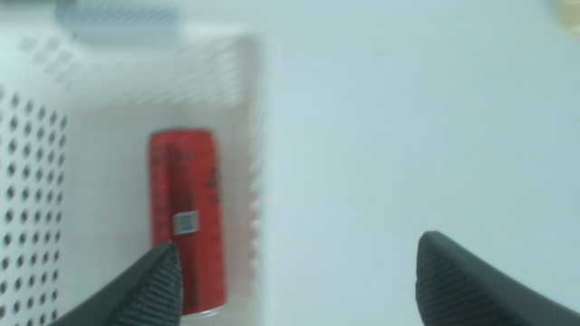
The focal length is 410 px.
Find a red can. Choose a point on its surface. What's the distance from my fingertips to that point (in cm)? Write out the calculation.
Where the fingertips would meet: at (303, 269), depth: about 11.9 cm
Red can: at (186, 215), depth: about 28.4 cm
Ahead = object depth - fingertip depth = 28.4 - 11.9 = 16.5 cm
Right of the fingertips: about -7.6 cm
Down from the fingertips: about 0.6 cm
Distance = sqrt(ahead^2 + right^2 + down^2) = sqrt(16.5^2 + (-7.6)^2 + 0.6^2) = 18.2 cm
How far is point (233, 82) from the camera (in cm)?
33.4
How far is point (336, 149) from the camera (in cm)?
40.2
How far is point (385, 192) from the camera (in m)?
0.40
